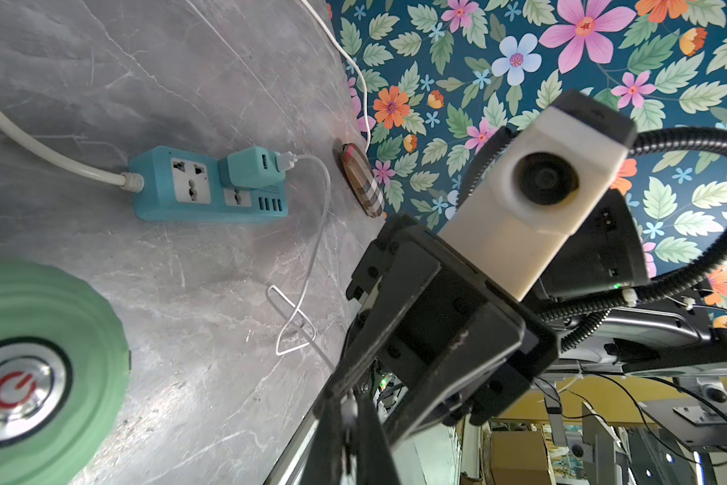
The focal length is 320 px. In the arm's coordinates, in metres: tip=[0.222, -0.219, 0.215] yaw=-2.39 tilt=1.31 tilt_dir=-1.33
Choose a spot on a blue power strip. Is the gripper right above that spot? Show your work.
Blue power strip: at (189, 191)
Where the gripper would land: (37, 425)
Offset right in the picture ~ 0.028 m
Offset up in the picture ~ 0.162 m
Picture right, in the arm's axes = (cos(yaw), sin(yaw)) = (cos(-2.39), sin(-2.39)) = (-0.731, -0.683)
Picture up, in the arm's axes = (-sin(yaw), cos(yaw)) = (0.683, -0.731)
Move = offset right * picture right + offset up * picture up = 0.028 * (-0.731, -0.683) + 0.162 * (0.683, -0.731) = (0.090, -0.138) m
Goal = tip + move = (0.222, -0.219) + (0.090, -0.138) = (0.312, -0.357) m
Distance to move = sqrt(0.090**2 + (-0.138)**2) = 0.165 m
Lined up (within 0.02 m)? 0.165 >= 0.02, so no
